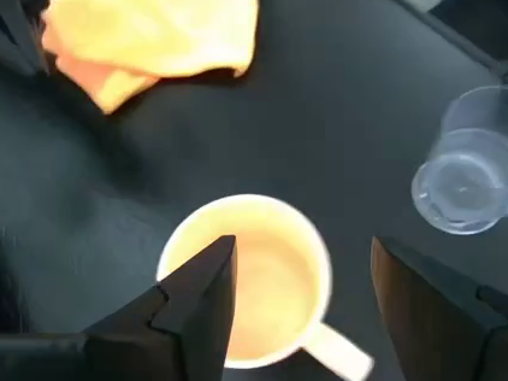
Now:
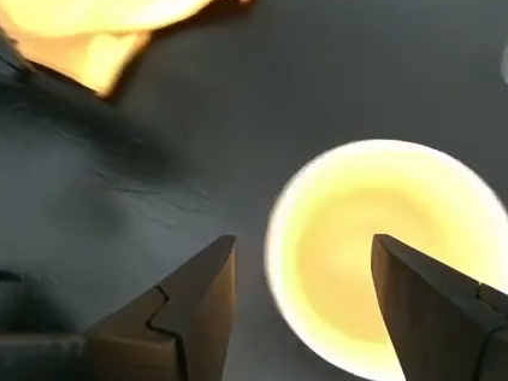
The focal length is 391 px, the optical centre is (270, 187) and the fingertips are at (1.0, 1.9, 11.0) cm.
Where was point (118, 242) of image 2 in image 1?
[78, 229]
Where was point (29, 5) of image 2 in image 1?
[73, 34]
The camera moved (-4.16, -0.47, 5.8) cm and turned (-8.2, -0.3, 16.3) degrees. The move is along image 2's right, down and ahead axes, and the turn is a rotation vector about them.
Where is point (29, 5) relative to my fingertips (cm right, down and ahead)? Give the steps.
Same point in image 1: (73, 34)
Lens distortion: small
Without the rotation = (73, 34) rotated by (8.2, 0.3, -16.3) degrees = (19, 33)
Parallax in y = 33 − 5 = 28 px
Pixels from centre = 33 − 187 = -154 px
Depth = (focal length × move down − pixels from centre × move ahead) / parallax = (391 × (-0.47) − (-154) × 5.8) / 28 = (-183.77 − (-893.2)) / 28 = 709.43 / 28 = 25.3 cm
Right of the camera ≈ -15.8 cm
Down from the camera ≈ -11.9 cm
From the fingertips = (right, down, depth) − fingertips = (-15.8, -11.9, 25.3) − (1.0, 1.9, 11.0) = (-16.8, -13.8, 14.3) cm
If I closed now, would that point be between the fingertips? no
